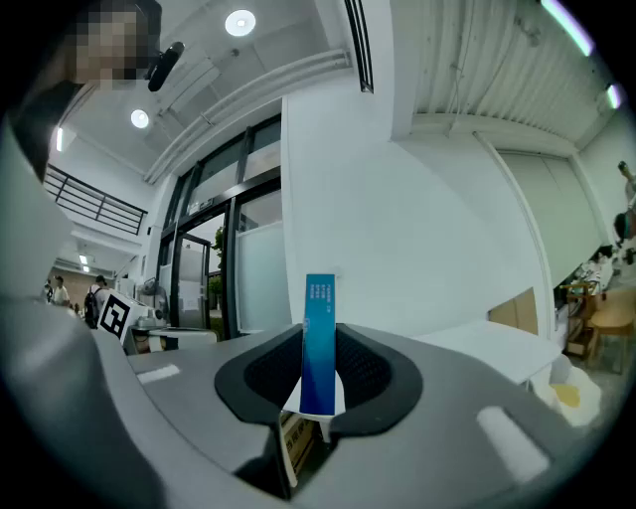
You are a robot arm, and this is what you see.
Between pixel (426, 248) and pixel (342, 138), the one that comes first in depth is pixel (426, 248).
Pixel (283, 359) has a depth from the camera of eight centimetres.
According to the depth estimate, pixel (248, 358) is six centimetres from the camera.
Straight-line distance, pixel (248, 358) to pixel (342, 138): one hundred eighty-four centimetres.
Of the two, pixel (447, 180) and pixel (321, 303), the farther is pixel (447, 180).
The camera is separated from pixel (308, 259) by one hundred fifteen centimetres.
